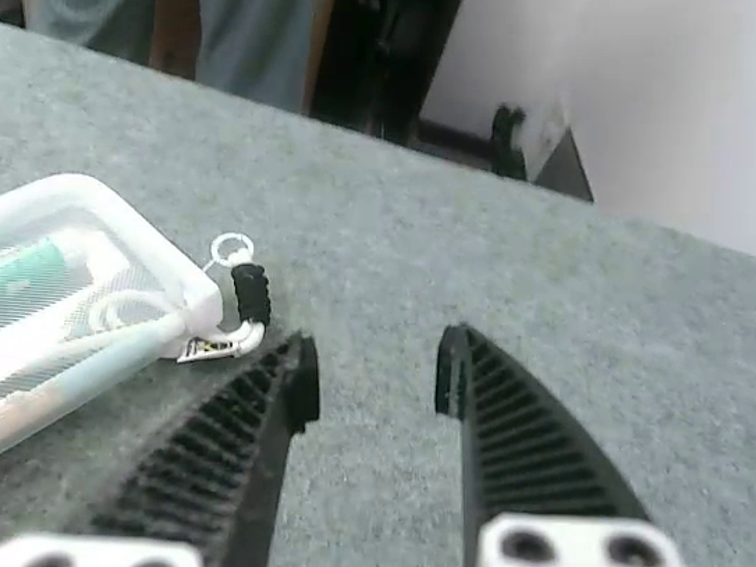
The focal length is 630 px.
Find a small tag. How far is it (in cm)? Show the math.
Location: (198, 348)
Edge pixels: (183, 350), (235, 344)
Apparent size = √((235 − 183)² + (350 − 344)²) = 52 px
True size ≈ 2.6 cm
Depth = focal length × true size ÷ apparent size = 630 × 2.6 ÷ 52 = 31.5 cm
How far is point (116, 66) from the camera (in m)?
0.463
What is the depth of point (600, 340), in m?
0.399
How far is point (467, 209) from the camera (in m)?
0.458
